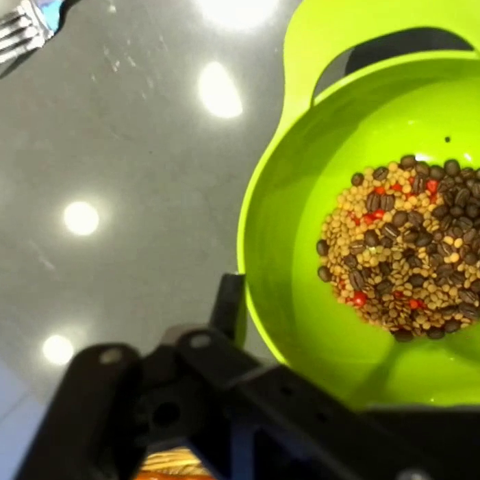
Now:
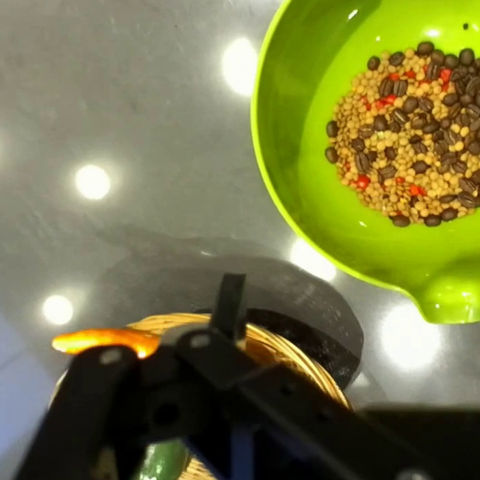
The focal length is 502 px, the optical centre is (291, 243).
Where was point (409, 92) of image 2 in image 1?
[397, 206]
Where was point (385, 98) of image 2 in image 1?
[373, 213]
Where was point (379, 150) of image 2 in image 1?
[373, 265]
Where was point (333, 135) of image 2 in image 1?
[324, 253]
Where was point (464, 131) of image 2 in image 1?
[458, 242]
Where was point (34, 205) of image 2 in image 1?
[21, 332]
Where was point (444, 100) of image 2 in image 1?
[433, 213]
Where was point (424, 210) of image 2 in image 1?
[426, 323]
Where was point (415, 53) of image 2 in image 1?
[398, 166]
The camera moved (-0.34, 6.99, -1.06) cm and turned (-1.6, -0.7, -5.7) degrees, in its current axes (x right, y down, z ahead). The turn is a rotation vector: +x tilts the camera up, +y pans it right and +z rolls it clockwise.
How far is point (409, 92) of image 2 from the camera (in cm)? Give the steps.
In image 1: (397, 206)
Lens distortion: small
Corrected for the turn = (397, 206) rotated by (1.6, 0.7, 5.7) degrees = (408, 203)
Disparity in y = 203 − 92 = 111 px
Pixels from centre = 203 − 243 = -40 px
Depth = (focal length × move down − pixels from centre × move ahead) / disparity = (502 × 6.99 − (-40) × (-1.06)) / 111 = (3508.98 − 42.4) / 111 = 3466.58 / 111 = 31.2 cm
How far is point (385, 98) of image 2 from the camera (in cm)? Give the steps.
In image 1: (373, 213)
Lens distortion: small
Corrected for the turn = (373, 213) rotated by (1.6, 0.7, 5.7) degrees = (383, 207)
Disparity in y = 207 − 98 = 109 px
Pixels from centre = 207 − 243 = -36 px
Depth = (focal length × move down − pixels from centre × move ahead) / disparity = (502 × 6.99 − (-36) × (-1.06)) / 109 = (3508.98 − 38.16) / 109 = 3470.82 / 109 = 31.8 cm
